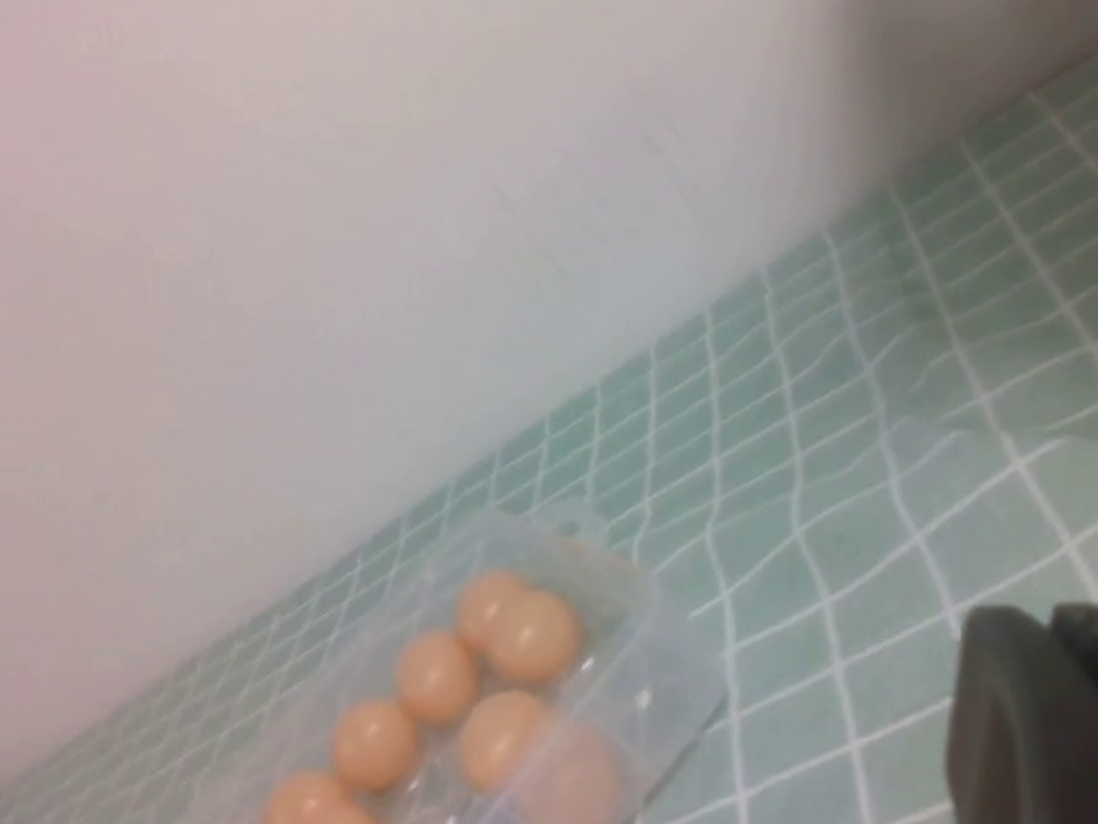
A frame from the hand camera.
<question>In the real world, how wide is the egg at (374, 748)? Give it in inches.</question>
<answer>about 1.6in</answer>
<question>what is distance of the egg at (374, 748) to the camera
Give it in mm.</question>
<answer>about 560mm</answer>
